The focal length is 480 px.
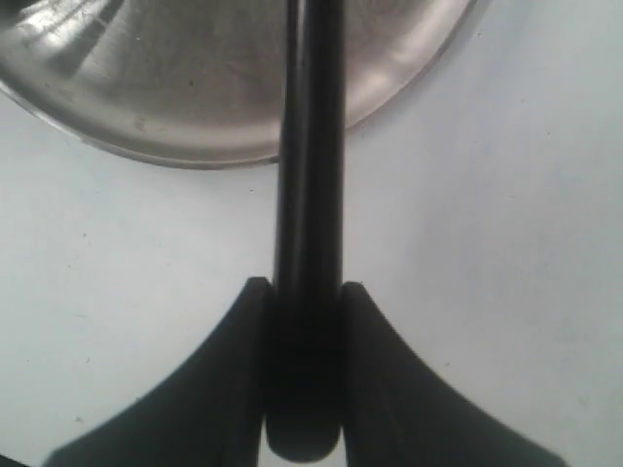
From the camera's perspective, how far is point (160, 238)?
0.782 feet

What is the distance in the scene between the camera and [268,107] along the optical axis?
228 mm

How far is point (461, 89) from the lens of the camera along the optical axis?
0.764 feet

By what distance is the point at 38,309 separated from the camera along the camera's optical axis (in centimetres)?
24.1

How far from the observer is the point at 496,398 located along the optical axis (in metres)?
0.252

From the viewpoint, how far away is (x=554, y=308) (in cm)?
24.9

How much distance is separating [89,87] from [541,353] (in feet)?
0.851

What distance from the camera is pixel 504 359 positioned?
0.250m

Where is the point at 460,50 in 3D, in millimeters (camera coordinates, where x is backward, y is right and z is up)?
(-231, 72, 78)

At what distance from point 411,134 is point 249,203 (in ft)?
0.283

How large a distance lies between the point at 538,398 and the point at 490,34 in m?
0.186

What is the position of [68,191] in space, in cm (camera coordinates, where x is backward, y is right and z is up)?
(-23.4, -11.7, 1.0)

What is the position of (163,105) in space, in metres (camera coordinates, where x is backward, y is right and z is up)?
(-0.226, -0.069, 0.050)

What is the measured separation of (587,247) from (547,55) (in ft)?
0.320

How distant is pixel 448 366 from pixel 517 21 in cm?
17.4

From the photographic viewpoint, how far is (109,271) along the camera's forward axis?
240mm

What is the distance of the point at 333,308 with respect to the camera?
0.350 ft

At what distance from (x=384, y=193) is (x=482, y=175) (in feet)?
0.162
